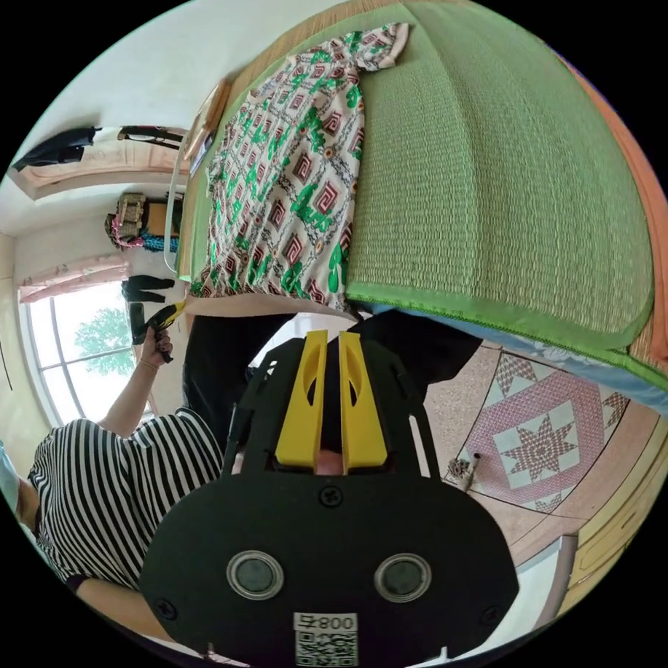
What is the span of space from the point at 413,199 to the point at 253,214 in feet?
0.945

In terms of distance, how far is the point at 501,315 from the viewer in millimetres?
139

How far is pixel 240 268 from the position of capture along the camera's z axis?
0.380 meters

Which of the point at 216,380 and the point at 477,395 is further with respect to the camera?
the point at 477,395

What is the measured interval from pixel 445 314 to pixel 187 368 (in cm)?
58.5

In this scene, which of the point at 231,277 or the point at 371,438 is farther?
the point at 231,277

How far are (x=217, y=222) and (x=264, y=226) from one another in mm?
314

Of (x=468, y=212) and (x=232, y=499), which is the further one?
(x=468, y=212)

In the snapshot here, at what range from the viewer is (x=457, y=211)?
142mm

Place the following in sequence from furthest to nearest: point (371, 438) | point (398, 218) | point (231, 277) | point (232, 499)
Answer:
point (231, 277), point (398, 218), point (371, 438), point (232, 499)

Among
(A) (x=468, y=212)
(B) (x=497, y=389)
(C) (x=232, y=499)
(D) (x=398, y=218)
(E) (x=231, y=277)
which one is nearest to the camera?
(C) (x=232, y=499)

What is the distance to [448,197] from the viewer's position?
0.469 feet

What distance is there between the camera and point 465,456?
59.6 centimetres

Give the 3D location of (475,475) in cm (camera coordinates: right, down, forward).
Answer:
(54.3, 53.4, 55.6)

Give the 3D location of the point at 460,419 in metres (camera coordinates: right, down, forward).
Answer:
(0.466, 0.310, 0.632)

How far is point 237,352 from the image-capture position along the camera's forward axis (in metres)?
0.490

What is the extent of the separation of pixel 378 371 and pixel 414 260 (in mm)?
135

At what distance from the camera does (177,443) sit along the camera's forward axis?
29.4 cm

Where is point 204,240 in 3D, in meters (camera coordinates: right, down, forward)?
(-0.440, -0.322, 0.575)

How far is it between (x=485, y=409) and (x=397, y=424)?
2.404 ft

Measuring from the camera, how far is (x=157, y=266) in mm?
2308

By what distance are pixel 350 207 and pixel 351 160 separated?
0.215 ft

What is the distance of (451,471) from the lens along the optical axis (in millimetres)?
620
